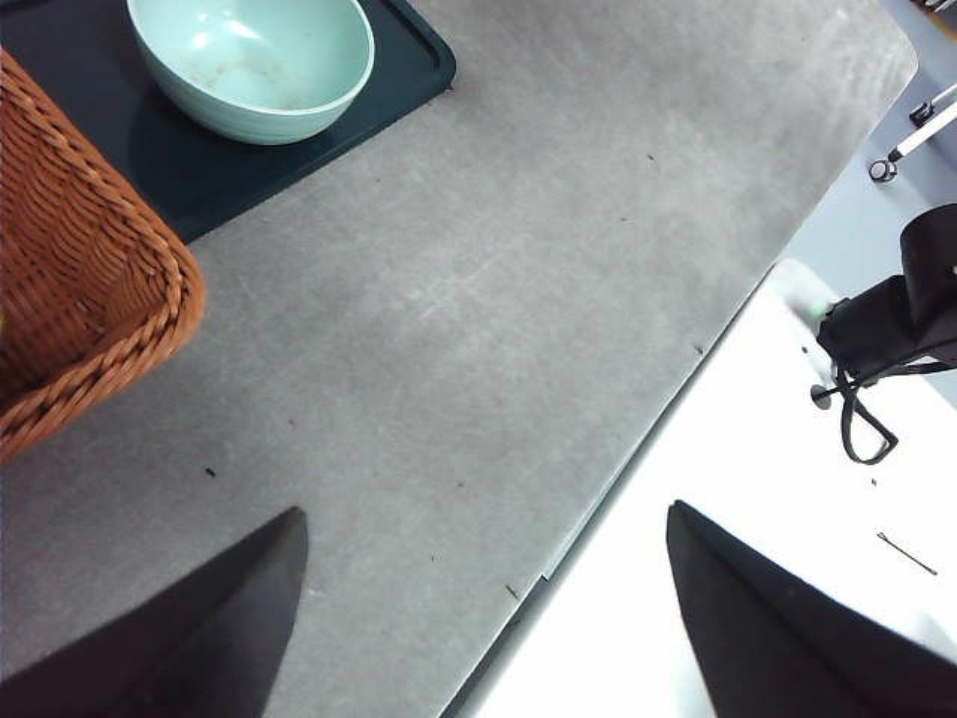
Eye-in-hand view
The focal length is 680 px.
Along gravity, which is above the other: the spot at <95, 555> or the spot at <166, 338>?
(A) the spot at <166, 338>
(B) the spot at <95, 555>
(A) the spot at <166, 338>
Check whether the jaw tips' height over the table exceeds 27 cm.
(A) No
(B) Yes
(A) No
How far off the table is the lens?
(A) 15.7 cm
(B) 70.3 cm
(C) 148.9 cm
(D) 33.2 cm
(D) 33.2 cm
